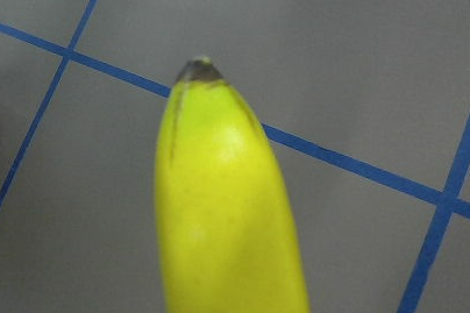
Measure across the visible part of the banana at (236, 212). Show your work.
Physical size ≈ 3.4 cm
Edge pixels: (157, 222), (288, 206)
Size in the image = √((288 - 157)² + (222 - 206)²) = 132 px
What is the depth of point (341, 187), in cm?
40.3
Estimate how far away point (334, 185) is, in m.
0.406
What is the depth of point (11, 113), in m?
0.609
